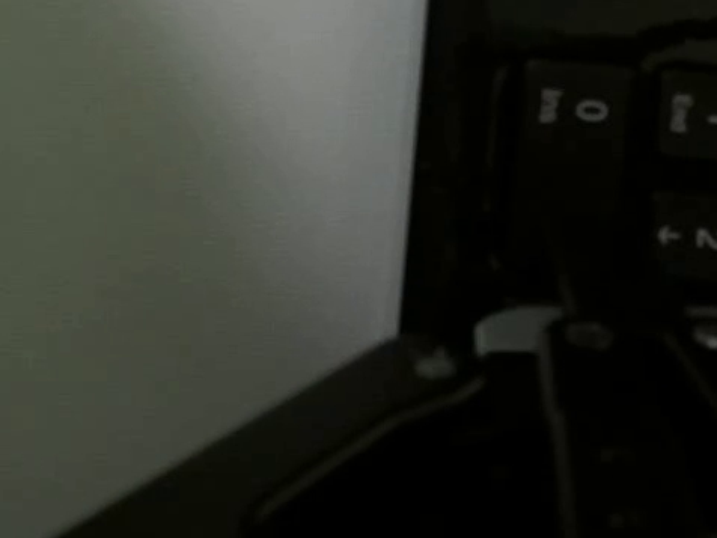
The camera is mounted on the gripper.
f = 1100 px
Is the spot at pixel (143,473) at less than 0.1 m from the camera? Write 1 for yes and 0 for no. 0
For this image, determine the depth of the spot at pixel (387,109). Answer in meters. 0.186 m
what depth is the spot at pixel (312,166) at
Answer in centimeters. 18.7 cm
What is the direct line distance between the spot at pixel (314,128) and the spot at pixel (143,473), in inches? 2.6 in
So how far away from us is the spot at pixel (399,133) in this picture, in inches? 7.3 in
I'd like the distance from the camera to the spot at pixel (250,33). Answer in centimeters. 18.5 cm
